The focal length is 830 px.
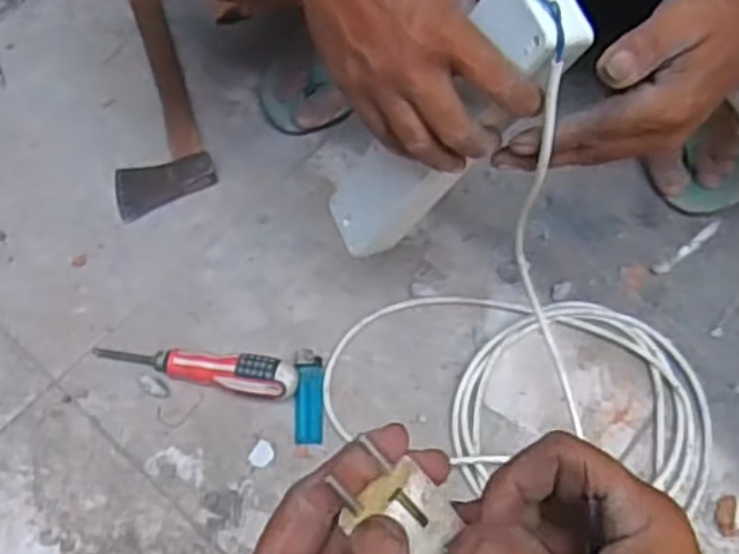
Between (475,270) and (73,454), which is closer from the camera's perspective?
(73,454)

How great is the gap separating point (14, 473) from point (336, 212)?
34.0 cm

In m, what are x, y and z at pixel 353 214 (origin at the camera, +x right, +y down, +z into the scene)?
(-0.012, -0.048, 0.637)

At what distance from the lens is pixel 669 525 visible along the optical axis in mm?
295

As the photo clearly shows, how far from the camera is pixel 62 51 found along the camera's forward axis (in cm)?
90.2

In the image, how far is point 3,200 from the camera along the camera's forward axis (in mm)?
808

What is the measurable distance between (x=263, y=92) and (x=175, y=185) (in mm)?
142

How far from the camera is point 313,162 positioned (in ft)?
2.700

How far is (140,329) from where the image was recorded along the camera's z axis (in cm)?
73.9

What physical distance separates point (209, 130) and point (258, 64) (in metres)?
0.099

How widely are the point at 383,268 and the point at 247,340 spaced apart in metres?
0.141

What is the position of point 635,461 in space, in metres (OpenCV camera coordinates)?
(0.214, 0.148, 0.693)

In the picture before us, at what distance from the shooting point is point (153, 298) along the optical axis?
2.479ft

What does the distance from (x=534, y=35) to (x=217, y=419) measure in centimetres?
41.5

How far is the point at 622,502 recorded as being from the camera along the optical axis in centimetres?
29.6

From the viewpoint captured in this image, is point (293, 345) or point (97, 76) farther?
point (97, 76)

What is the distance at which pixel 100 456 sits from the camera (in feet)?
2.253

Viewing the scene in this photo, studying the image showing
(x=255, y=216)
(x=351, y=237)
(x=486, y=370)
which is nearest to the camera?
(x=351, y=237)

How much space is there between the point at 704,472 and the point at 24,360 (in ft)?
1.894

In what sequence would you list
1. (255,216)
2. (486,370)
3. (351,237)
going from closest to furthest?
(351,237) < (486,370) < (255,216)

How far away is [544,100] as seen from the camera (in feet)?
1.526

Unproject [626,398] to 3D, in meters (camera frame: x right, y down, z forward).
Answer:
(0.214, 0.101, 0.716)

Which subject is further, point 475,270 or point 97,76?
point 97,76
